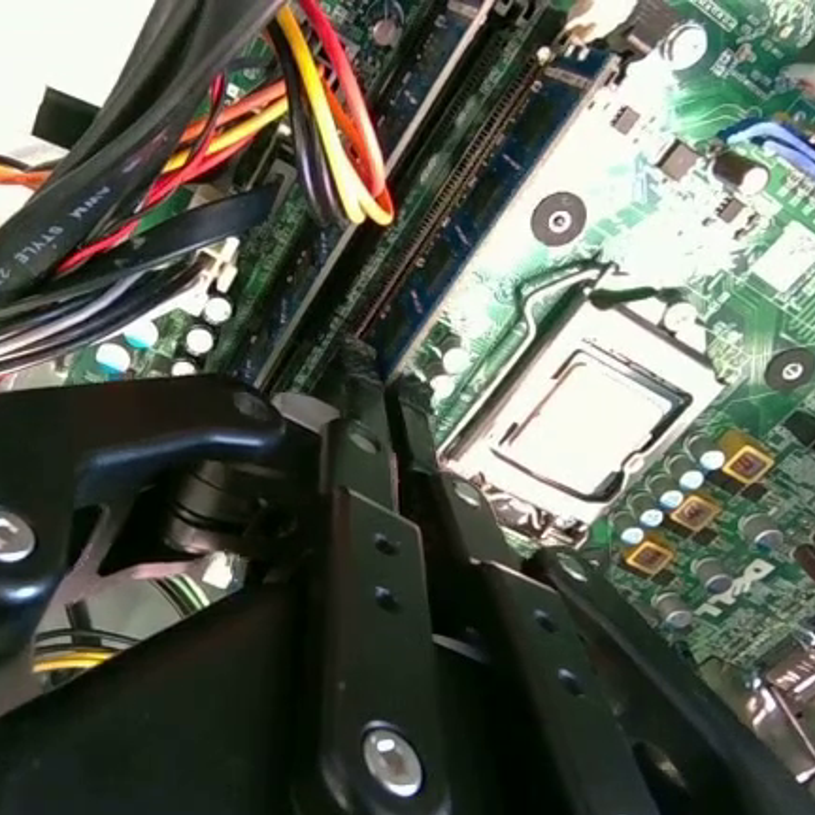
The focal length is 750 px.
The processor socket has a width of 5.6 centimetres.
